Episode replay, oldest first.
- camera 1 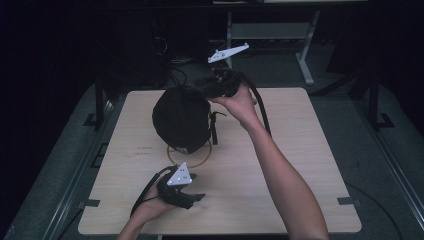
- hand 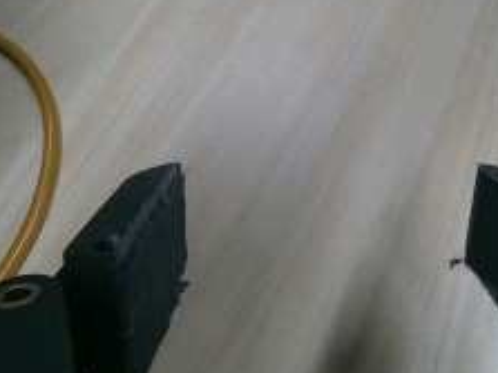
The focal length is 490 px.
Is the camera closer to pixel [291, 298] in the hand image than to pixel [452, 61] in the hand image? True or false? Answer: True
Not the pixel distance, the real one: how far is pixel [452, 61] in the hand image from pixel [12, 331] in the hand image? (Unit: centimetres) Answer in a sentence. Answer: The real-world distance between pixel [452, 61] in the hand image and pixel [12, 331] in the hand image is approximately 16.0 centimeters.
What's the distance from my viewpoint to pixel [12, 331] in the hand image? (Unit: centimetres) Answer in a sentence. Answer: The distance between the lens and pixel [12, 331] in the hand image is 6.3 centimeters.
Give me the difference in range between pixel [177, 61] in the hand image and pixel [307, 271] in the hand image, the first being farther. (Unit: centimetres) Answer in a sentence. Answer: Subtracting the depth of pixel [307, 271] in the hand image from that of pixel [177, 61] in the hand image gives 4.1 centimeters.
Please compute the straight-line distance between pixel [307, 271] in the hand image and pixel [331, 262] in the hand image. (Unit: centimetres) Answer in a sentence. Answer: Taking depth into account, pixel [307, 271] in the hand image and pixel [331, 262] in the hand image are 0.8 centimeters apart.
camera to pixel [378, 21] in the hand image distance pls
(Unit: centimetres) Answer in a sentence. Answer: Pixel [378, 21] in the hand image is at a depth of 18.1 centimeters.
